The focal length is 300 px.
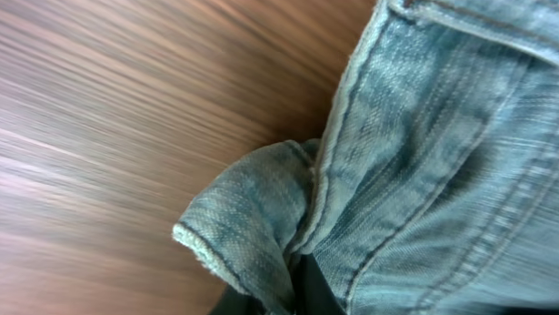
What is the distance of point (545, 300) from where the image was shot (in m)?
0.149

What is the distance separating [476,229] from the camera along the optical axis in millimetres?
117

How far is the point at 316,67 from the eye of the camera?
88mm

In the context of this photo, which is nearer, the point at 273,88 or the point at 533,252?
the point at 273,88

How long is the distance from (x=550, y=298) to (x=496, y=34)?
0.476 ft

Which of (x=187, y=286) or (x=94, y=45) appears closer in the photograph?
(x=94, y=45)

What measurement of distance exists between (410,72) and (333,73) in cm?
2.2

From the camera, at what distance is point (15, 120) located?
0.081 metres

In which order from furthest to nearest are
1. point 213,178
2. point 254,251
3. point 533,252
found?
1. point 533,252
2. point 213,178
3. point 254,251

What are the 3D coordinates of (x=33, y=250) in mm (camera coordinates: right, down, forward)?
(-82, 31, 97)

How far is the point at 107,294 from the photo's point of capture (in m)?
0.109

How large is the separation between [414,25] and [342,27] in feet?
0.065

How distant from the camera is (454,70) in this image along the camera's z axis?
8.7 cm

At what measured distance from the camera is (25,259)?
0.098 meters

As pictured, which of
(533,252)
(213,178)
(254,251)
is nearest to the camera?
(254,251)

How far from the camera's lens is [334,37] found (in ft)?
0.280

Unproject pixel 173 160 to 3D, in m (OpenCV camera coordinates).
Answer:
(-0.033, 0.001, 0.092)

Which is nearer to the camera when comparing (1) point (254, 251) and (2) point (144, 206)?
(1) point (254, 251)

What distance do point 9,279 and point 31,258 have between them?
0.012 meters

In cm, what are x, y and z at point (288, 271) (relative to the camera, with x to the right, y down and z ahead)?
(0.3, 3.2, 8.4)

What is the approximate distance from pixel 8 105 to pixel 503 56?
142 millimetres

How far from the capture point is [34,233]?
9.5 cm

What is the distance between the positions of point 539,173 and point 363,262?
7.4 cm
